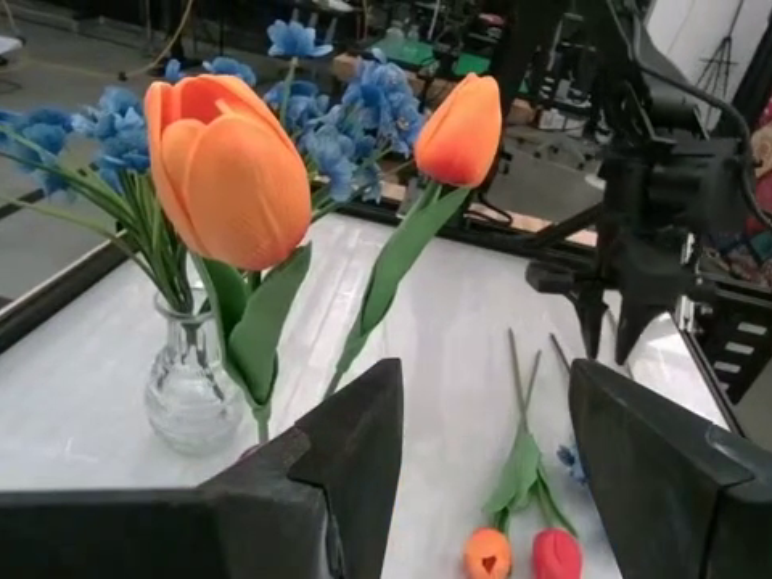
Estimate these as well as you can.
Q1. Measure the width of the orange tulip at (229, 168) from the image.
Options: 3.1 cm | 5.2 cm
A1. 3.1 cm

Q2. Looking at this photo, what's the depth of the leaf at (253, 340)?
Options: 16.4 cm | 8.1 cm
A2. 16.4 cm

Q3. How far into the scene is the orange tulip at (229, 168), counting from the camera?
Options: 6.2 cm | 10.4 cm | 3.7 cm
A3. 10.4 cm

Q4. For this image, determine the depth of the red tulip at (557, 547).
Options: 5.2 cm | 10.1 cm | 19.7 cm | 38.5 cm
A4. 38.5 cm

